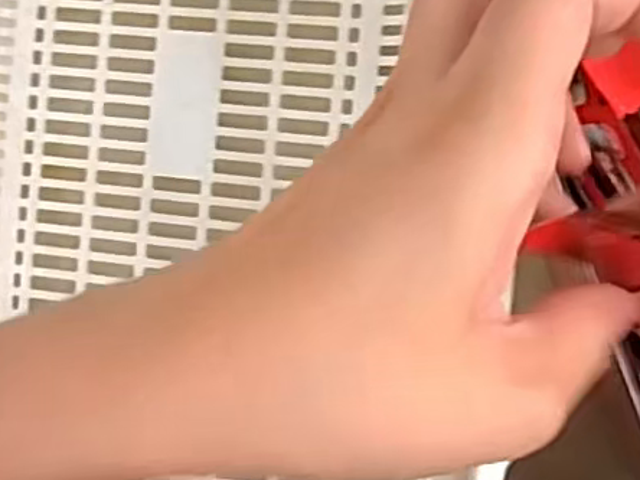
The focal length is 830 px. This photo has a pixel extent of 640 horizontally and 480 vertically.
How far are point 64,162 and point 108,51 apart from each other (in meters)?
0.071

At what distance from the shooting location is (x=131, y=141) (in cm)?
46.9

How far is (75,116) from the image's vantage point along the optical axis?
1.545 feet

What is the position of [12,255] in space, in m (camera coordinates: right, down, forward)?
(-0.183, 0.010, 0.480)

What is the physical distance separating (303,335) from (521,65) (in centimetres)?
6.5

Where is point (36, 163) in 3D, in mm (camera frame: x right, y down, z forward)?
(-167, -45, 475)

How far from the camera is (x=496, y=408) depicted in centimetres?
15.9

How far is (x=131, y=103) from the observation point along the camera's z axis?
18.41 inches

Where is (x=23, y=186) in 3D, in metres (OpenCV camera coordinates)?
(-0.175, -0.031, 0.476)

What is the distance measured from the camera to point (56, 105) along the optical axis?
18.56 inches

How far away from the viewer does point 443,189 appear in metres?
0.152

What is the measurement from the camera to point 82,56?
468 millimetres

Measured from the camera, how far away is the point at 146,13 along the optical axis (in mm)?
461

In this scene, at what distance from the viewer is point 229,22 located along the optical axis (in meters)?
0.461
